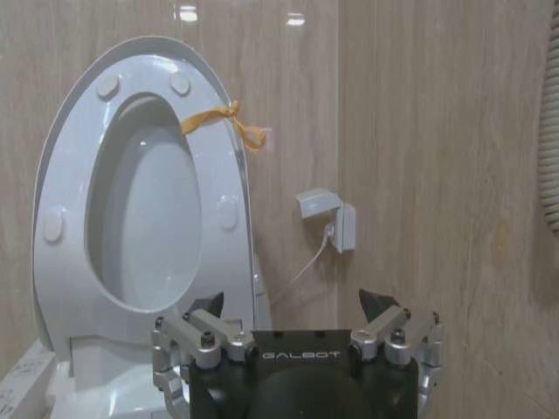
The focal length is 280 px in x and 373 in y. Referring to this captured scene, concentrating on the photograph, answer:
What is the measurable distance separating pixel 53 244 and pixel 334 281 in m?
0.69

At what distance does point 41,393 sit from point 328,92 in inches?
33.57

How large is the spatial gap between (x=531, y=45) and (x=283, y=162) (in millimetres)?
609

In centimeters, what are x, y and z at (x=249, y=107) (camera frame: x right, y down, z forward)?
(-9.6, -24.2, 84.4)

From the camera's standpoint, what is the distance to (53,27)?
76.0 centimetres

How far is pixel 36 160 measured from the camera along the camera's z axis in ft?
2.52

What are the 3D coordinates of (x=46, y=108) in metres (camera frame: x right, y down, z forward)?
(-0.646, -0.220, 0.768)

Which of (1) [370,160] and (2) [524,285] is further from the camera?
(1) [370,160]

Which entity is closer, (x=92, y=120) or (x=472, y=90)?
(x=472, y=90)

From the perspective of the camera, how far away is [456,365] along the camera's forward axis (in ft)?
1.52

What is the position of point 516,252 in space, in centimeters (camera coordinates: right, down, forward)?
(29.5, 3.5, 34.8)

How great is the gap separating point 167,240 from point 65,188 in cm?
18.2

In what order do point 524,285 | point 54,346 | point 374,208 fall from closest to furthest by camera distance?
point 524,285 < point 54,346 < point 374,208

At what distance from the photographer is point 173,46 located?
22.41 inches

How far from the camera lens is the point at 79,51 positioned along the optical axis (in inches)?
30.44

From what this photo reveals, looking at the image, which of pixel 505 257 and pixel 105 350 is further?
pixel 105 350

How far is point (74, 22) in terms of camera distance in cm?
76.7

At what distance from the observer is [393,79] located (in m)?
0.63

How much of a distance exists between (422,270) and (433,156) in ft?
0.54

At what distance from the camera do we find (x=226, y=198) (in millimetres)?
505

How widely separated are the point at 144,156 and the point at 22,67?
0.51m

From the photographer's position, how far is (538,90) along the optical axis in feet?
1.03

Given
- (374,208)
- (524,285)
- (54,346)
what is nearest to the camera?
(524,285)
